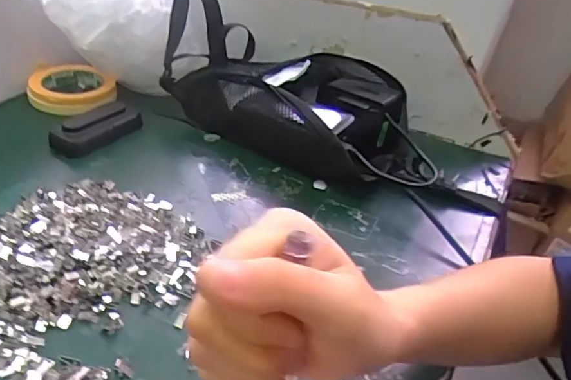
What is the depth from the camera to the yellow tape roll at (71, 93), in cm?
63.6
